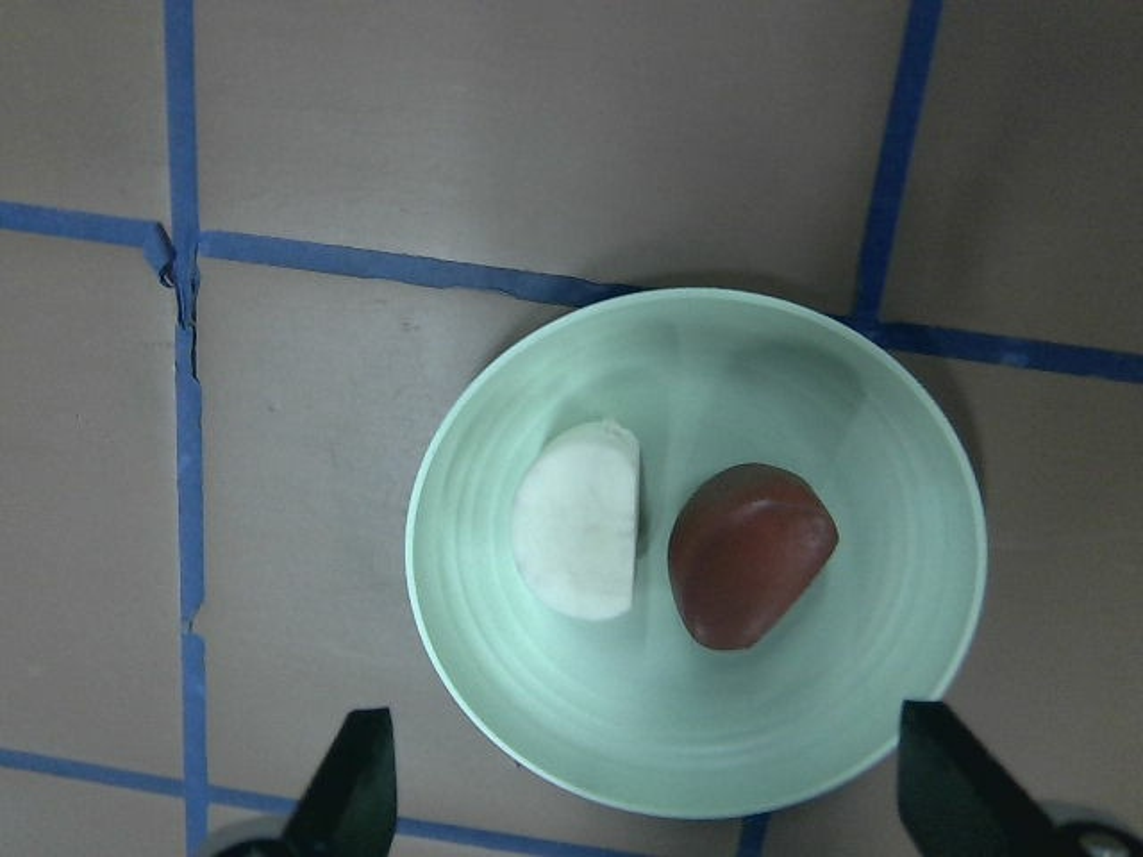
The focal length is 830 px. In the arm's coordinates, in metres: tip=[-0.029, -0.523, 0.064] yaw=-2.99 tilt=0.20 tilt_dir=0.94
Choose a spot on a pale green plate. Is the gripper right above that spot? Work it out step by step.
Pale green plate: pixel (645, 722)
Spot straight below the gripper: (665, 519)
Offset right in the picture ≈ -0.006 m
Offset up in the picture ≈ -0.074 m
Picture right, in the arm's axes = (cos(yaw), sin(yaw)) = (cos(-2.99), sin(-2.99)) = (-0.989, -0.151)
Picture up, in the arm's axes = (-sin(yaw), cos(yaw)) = (0.151, -0.989)
Move = offset right · picture right + offset up · picture up = -0.006 · (-0.989, -0.151) + (-0.074) · (0.151, -0.989) = (-0.005, 0.074) m
New position = tip + move = (-0.029, -0.523) + (-0.005, 0.074) = (-0.034, -0.449) m
Length of the move = √((-0.005)² + 0.074²) = 0.074 m
Lined up (within 0.02 m)? 0.074 ≥ 0.02, so no
